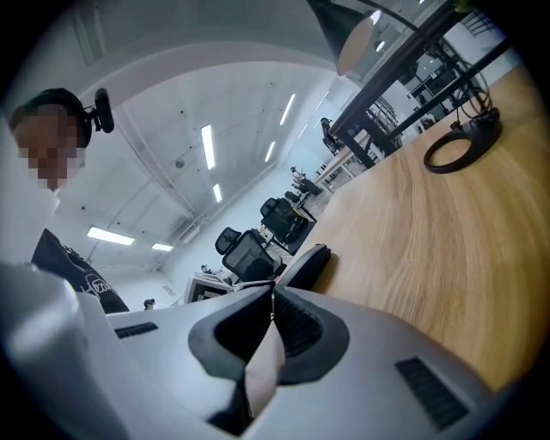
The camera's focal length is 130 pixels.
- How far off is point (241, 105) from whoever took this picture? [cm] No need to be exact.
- approx. 274 centimeters
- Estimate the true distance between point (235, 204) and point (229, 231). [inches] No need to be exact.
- approx. 152 inches
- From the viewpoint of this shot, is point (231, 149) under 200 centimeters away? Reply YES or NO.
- NO
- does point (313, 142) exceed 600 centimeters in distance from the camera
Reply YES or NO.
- NO
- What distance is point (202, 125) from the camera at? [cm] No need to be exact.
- approx. 236 centimeters
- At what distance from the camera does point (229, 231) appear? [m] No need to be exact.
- approx. 1.25 meters
